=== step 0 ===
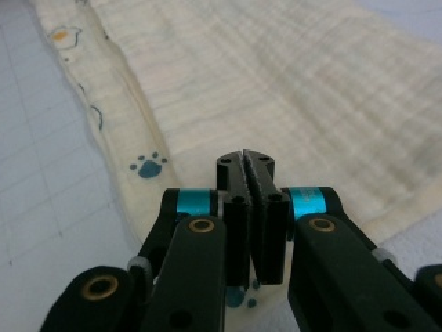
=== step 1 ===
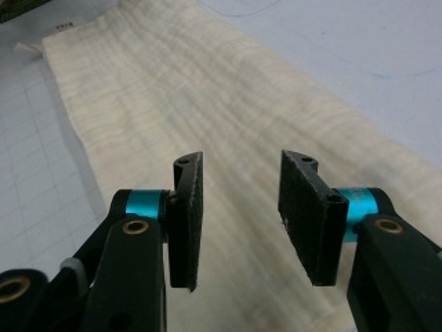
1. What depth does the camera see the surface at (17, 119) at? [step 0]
6.7 in.
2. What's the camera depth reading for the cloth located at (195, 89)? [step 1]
8.4 in.
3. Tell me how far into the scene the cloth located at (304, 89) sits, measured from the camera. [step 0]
6.0 in.
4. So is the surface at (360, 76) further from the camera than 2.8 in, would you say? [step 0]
Yes.
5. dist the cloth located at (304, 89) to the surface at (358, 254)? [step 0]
4.3 in.
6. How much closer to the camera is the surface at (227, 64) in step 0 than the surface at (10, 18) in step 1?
6.6 in.
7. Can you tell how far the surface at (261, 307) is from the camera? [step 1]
5.0 in.
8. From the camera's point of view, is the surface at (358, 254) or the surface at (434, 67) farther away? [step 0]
The surface at (434, 67).
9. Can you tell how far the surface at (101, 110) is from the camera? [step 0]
6.5 in.
